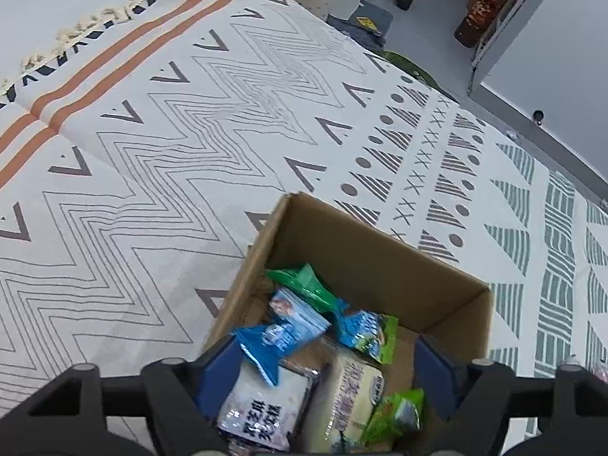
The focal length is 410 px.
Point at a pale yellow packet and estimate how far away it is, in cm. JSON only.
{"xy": [352, 397], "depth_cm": 25.5}
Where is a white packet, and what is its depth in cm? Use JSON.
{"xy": [265, 408], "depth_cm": 23.6}
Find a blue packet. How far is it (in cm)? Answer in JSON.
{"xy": [262, 348], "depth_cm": 24.7}
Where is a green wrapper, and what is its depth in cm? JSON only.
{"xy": [303, 285], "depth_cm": 27.8}
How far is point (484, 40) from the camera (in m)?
1.540
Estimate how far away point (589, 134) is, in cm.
133.0
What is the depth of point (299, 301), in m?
0.271
